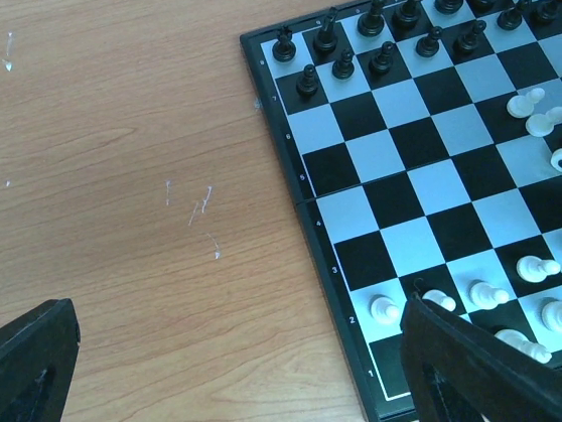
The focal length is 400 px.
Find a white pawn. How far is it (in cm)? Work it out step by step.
Location: (534, 270)
Edge pixels: (538, 257), (538, 282)
Size in the image = 282 − 257 = 25 px
Actual size ≈ 1.5 cm
Depth = focal length × actual size / size in the image = 400 × 1.5 / 25 = 24.0 cm
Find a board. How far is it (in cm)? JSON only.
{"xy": [424, 189], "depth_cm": 26.0}
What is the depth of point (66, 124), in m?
0.317
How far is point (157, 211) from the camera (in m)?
0.290
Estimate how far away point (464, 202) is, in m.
0.255
